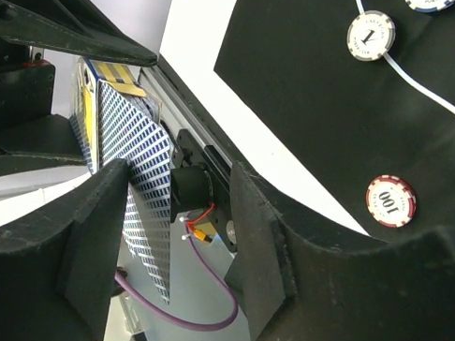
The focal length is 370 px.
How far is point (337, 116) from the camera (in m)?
0.348
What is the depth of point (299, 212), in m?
0.092
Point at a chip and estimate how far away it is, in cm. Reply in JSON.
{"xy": [390, 200], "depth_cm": 30.0}
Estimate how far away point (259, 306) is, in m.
0.094
